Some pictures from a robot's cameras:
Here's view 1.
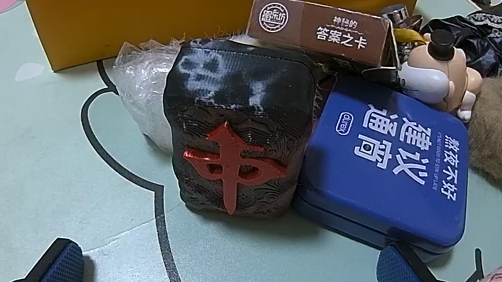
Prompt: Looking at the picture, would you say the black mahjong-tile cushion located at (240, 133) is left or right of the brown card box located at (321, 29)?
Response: left

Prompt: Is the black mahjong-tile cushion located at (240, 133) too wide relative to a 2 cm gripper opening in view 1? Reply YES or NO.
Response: YES

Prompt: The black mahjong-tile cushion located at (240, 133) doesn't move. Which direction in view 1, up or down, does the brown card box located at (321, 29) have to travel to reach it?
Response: down

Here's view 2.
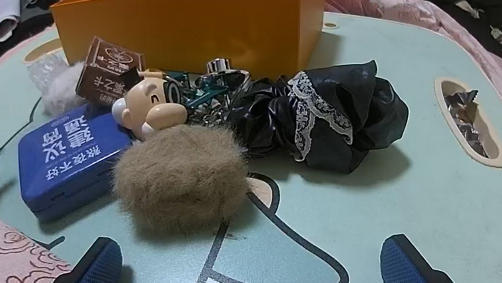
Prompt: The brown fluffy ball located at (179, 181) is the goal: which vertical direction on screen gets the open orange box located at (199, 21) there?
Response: down

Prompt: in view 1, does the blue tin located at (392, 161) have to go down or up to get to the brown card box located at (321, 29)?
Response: up

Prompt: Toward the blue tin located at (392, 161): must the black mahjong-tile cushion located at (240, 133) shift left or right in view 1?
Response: right

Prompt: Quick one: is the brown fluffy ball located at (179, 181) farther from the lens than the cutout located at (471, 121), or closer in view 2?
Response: closer

